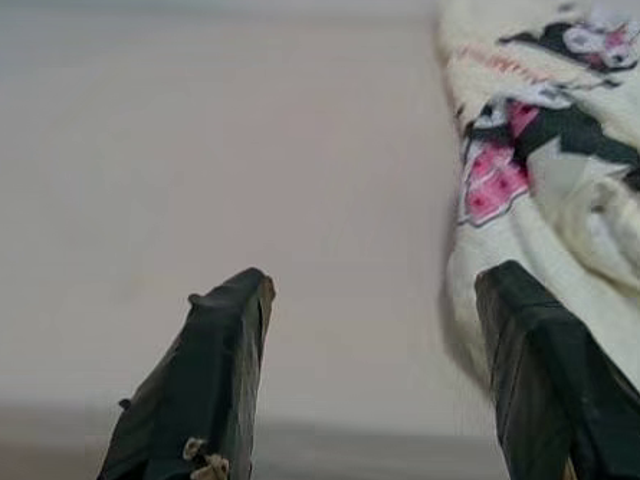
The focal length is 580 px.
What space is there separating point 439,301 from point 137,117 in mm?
491

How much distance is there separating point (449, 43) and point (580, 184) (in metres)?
0.53

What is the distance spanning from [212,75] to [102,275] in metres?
0.42

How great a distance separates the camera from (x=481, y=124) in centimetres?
55.1

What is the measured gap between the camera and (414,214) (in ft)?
2.08

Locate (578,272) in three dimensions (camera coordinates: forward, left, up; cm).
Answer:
(44.8, -19.8, -2.4)

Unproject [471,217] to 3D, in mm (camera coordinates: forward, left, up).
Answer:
(499, -129, 19)

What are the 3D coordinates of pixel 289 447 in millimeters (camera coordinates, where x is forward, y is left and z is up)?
(468, 24, -164)

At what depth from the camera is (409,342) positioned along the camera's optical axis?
1.669 ft

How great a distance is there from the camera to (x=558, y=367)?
0.07 metres

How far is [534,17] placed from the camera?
0.94 metres

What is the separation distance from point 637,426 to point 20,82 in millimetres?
968

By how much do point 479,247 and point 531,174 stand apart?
0.08 m

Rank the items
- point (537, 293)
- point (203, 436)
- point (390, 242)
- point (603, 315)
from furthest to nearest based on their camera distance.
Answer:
point (390, 242) → point (603, 315) → point (537, 293) → point (203, 436)

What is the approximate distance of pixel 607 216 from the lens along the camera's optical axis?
0.44 meters

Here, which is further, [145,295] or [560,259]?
[145,295]

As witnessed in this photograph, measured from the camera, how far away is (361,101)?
2.711ft

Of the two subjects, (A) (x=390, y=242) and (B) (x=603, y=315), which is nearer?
(B) (x=603, y=315)

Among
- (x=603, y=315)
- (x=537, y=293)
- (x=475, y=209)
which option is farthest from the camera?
(x=475, y=209)

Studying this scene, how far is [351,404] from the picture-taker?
18.40 inches

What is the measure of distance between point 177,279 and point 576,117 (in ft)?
1.28

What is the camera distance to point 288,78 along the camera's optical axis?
0.87m

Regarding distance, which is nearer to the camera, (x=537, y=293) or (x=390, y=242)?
(x=537, y=293)
